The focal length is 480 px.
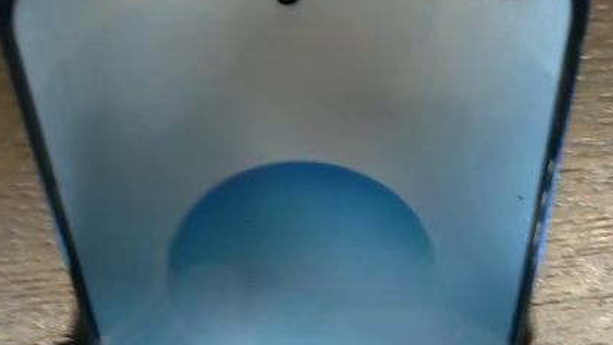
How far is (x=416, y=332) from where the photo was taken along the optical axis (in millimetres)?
82

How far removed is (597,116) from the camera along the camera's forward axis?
77 millimetres

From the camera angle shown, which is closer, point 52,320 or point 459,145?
point 459,145

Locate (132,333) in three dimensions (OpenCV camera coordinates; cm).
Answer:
(-3.1, 2.8, 8.3)

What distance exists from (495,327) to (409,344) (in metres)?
0.016

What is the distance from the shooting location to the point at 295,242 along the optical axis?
76mm

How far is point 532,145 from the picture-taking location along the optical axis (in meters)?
0.071

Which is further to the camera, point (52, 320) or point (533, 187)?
point (52, 320)

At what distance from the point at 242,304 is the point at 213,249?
0.44 inches

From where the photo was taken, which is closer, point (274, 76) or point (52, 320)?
point (274, 76)

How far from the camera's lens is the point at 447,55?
2.56 inches

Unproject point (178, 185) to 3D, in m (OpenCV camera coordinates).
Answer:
(-0.019, 0.002, 0.073)

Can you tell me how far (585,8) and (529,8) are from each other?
11 mm

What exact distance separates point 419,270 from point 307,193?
0.075ft

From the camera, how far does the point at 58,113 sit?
0.227 ft

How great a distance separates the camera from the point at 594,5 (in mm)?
71

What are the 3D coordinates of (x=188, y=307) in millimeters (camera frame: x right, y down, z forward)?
(-20, 23, 81)

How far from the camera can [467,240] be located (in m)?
0.076

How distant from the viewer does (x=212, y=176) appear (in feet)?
0.236

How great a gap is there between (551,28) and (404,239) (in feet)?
0.118
